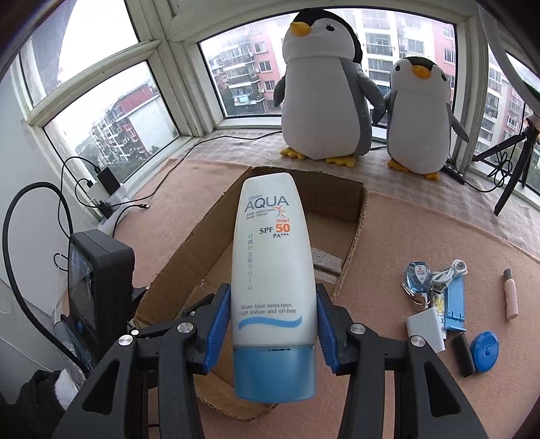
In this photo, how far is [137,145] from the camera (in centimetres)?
48.4

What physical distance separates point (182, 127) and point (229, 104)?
16.9 centimetres

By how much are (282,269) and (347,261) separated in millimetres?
89

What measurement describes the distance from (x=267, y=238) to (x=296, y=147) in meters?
0.32

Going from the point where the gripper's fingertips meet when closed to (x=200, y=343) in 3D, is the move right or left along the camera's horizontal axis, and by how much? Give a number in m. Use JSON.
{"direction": "left", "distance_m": 0.029}

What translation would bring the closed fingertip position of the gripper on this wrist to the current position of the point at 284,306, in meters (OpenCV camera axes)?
(0.005, -0.003, -0.036)

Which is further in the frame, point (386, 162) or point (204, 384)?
point (386, 162)

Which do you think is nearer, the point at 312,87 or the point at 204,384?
the point at 204,384

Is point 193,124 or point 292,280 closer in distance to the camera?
point 292,280

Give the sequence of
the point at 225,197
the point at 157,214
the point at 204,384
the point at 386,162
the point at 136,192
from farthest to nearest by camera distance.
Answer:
the point at 136,192, the point at 157,214, the point at 386,162, the point at 225,197, the point at 204,384

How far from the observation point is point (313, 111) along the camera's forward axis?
0.997 feet

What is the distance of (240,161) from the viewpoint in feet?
1.43

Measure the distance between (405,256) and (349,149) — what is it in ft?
0.70

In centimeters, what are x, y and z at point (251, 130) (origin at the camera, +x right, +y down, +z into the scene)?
(-5.4, -28.8, 53.0)

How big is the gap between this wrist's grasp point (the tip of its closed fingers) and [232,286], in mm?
31

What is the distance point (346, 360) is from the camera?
0.206ft

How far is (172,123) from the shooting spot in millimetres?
553

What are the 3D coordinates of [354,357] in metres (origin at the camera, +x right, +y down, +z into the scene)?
(0.031, 0.046, 0.064)

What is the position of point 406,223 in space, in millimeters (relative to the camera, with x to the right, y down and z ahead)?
(189, -15, 247)

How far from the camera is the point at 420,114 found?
0.725ft

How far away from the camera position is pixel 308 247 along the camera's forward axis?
0.12 metres

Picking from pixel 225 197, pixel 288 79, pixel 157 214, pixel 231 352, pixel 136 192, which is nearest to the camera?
pixel 231 352

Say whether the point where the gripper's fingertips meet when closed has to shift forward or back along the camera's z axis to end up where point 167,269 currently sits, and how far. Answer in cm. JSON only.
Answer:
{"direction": "forward", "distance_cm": 8.3}

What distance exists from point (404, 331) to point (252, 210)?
0.643 ft

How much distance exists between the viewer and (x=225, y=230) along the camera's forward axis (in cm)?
27.7

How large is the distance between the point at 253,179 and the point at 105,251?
0.11m

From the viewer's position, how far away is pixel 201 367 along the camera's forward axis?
6.2 centimetres
